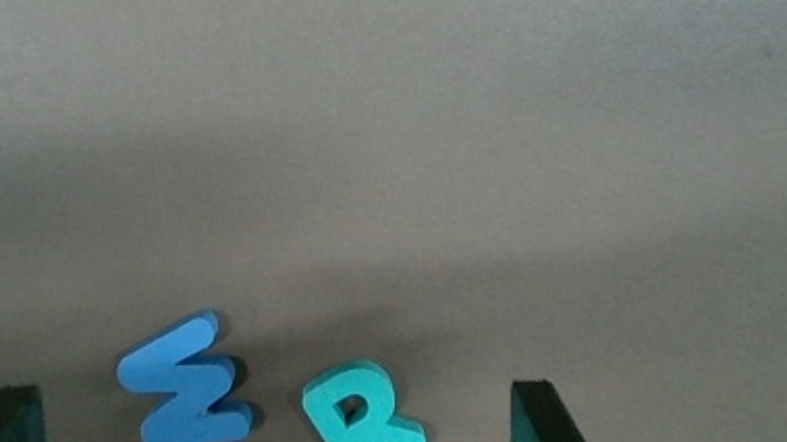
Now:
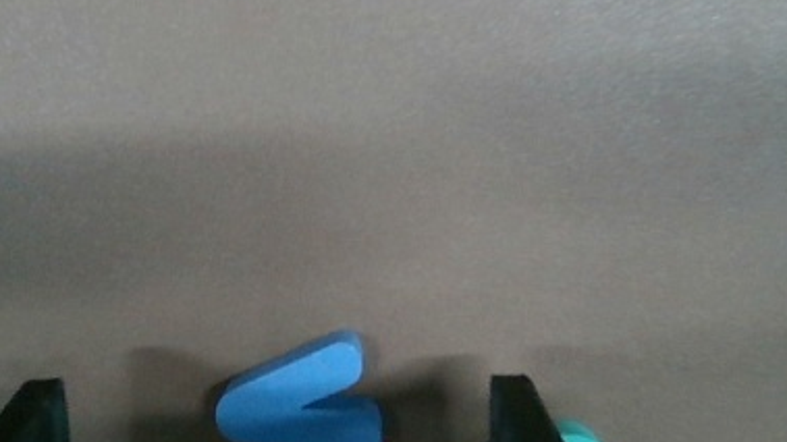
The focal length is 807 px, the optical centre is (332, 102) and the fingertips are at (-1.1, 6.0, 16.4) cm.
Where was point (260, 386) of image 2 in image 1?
[145, 352]
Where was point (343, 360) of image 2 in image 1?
[201, 329]
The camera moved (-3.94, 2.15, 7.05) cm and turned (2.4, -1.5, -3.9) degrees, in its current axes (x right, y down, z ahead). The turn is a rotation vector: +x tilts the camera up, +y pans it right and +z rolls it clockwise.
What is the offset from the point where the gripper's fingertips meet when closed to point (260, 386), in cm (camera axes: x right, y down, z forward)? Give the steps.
In image 1: (145, 352)
Lens distortion: small
With the camera's turn undone = (145, 352) rotated by (-2.4, 1.5, 3.9) degrees = (147, 375)
Disparity in x = 147 - 260 = -113 px
Pixels from centre = 147 - 332 = -185 px
Depth = (focal length · move right - pixels from centre · move ahead) / disparity = (807 · (-3.94) - (-185) · 7.05) / (-113) = (-3179.58 - (-1304.25)) / (-113) = -1875.33 / (-113) = 16.6 cm
Right of the camera = (x - centre x) · depth / focal length = (260 - 332) · 16.6 / 807 = -1.5 cm
Down from the camera = (y - centre y) · depth / focal length = (386 - 102) · 16.6 / 807 = 5.8 cm
From the fingertips = (right, down, depth) - fingertips = (-1.5, 5.8, 16.6) - (-1.1, 6.0, 16.4) = (-0.4, -0.2, 0.2) cm
Between the fingers? yes
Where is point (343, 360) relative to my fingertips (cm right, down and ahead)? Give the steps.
In image 1: (201, 329)
Lens distortion: small
With the camera's turn undone = (201, 329) rotated by (-2.4, 1.5, 3.9) degrees = (205, 356)
Disparity in x = 205 - 343 = -138 px
Pixels from centre = 205 - 332 = -127 px
Depth = (focal length · move right - pixels from centre · move ahead) / disparity = (807 · (-3.94) - (-127) · 7.05) / (-138) = (-3179.58 - (-895.35)) / (-138) = -2284.23 / (-138) = 16.6 cm
Right of the camera = (x - centre x) · depth / focal length = (343 - 332) · 16.6 / 807 = 0.2 cm
Down from the camera = (y - centre y) · depth / focal length = (360 - 102) · 16.6 / 807 = 5.3 cm
From the fingertips = (right, down, depth) - fingertips = (0.2, 5.3, 16.6) - (-1.1, 6.0, 16.4) = (1.3, -0.7, 0.2) cm
Between the fingers? yes
